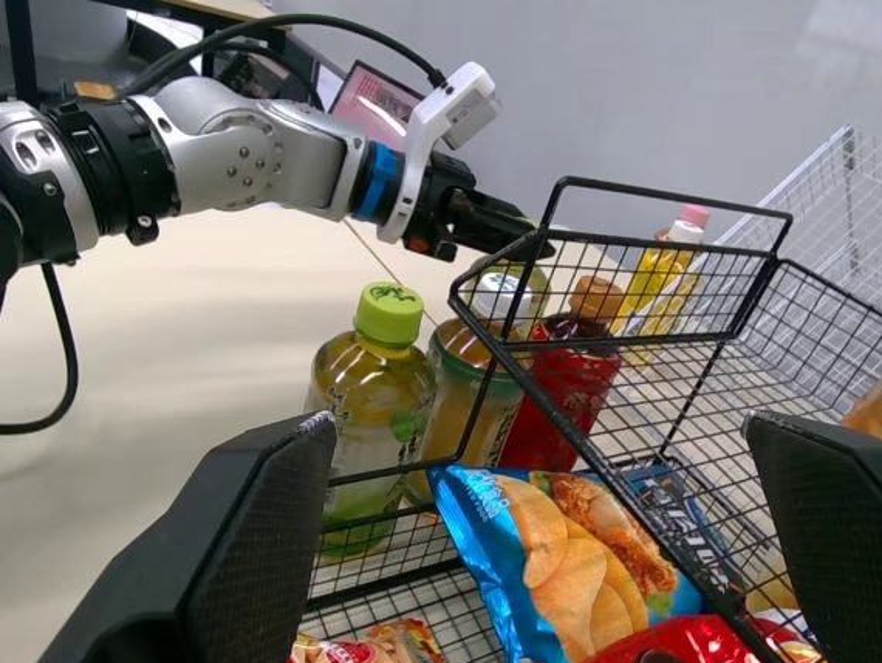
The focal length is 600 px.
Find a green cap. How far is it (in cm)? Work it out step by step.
Position in the image: (390, 309)
Edge pixels: (358, 305), (419, 322)
Span in the image = √((419 − 358)² + (322 − 305)²) = 63 px
Physical span ≈ 2.8 cm
Depth = focal length × physical span ÷ span in the image = 600 × 2.8 ÷ 63 = 26.7 cm
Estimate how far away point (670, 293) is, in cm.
49.6
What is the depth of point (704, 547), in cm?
30.5
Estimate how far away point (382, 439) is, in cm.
28.6
